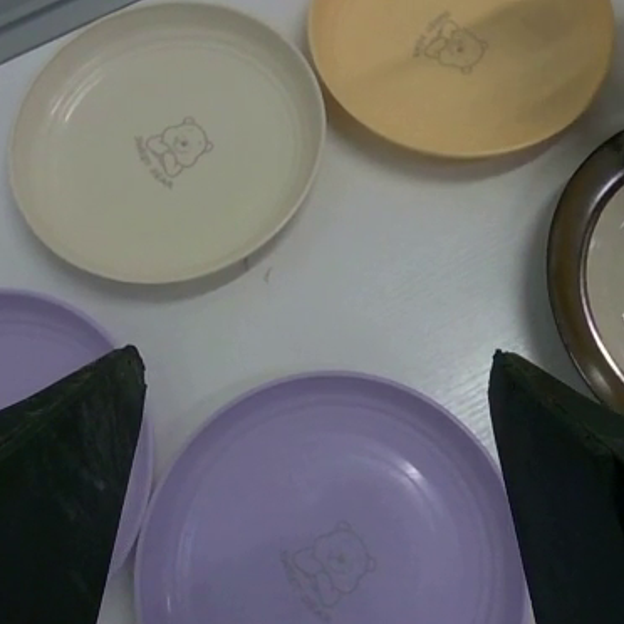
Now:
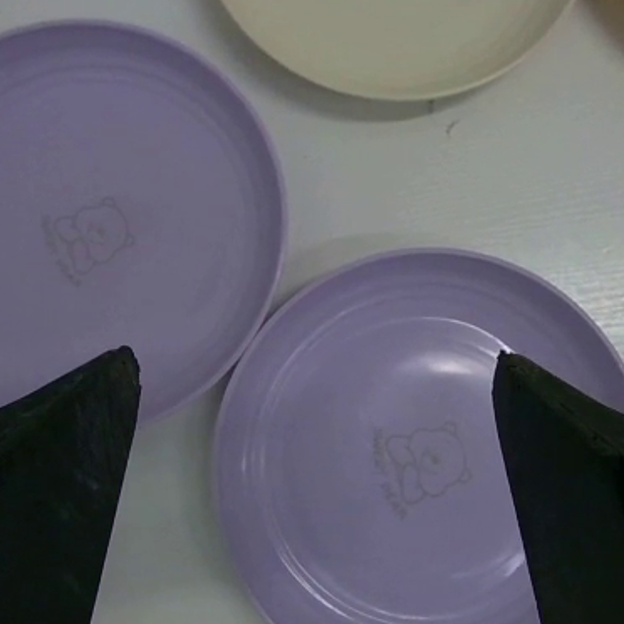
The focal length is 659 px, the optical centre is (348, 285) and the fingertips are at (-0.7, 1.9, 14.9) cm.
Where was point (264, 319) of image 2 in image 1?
[151, 489]
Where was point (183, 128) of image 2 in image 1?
[46, 357]
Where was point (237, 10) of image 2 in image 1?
[63, 249]
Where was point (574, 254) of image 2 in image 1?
[400, 345]
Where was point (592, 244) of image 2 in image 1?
[413, 331]
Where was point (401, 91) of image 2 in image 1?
[217, 261]
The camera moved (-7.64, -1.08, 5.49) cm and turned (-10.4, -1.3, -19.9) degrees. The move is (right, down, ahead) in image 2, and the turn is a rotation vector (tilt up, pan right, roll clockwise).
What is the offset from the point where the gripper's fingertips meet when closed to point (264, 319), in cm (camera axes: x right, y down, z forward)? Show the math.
Same point in image 1: (151, 489)
Lens distortion: small
Corrected for the turn = (151, 489) rotated by (10.4, 1.3, 19.9) degrees = (137, 292)
Parallax in x = 137 - 264 = -127 px
Pixels from centre = 137 - 348 = -211 px
Depth = (focal length * move right - pixels from centre * move ahead) / parallax = (659 * (-7.64) - (-211) * 5.49) / (-127) = (-5034.76 - (-1158.39)) / (-127) = -3876.37 / (-127) = 30.5 cm
Right of the camera = (x - centre x) * depth / focal length = (264 - 348) * 30.5 / 659 = -3.9 cm
Down from the camera = (y - centre y) * depth / focal length = (319 - 285) * 30.5 / 659 = 1.6 cm
From the fingertips = (right, down, depth) - fingertips = (-3.9, 1.6, 30.5) - (-0.7, 1.9, 14.9) = (-3.2, -0.3, 15.6) cm
If I closed now, would that point be between the fingertips? no
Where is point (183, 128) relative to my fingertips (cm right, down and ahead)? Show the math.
Same point in image 1: (46, 357)
Lens distortion: small
Corrected for the turn = (46, 357) rotated by (10.4, 1.3, 19.9) degrees = (75, 135)
Parallax in x = 75 - 183 = -108 px
Pixels from centre = 75 - 348 = -273 px
Depth = (focal length * move right - pixels from centre * move ahead) / parallax = (659 * (-7.64) - (-273) * 5.49) / (-108) = (-5034.76 - (-1498.77)) / (-108) = -3535.99 / (-108) = 32.7 cm
Right of the camera = (x - centre x) * depth / focal length = (183 - 348) * 32.7 / 659 = -8.2 cm
Down from the camera = (y - centre y) * depth / focal length = (128 - 285) * 32.7 / 659 = -7.8 cm
From the fingertips = (right, down, depth) - fingertips = (-8.2, -7.8, 32.7) - (-0.7, 1.9, 14.9) = (-7.5, -9.7, 17.8) cm
If I closed now, would that point be between the fingertips? no
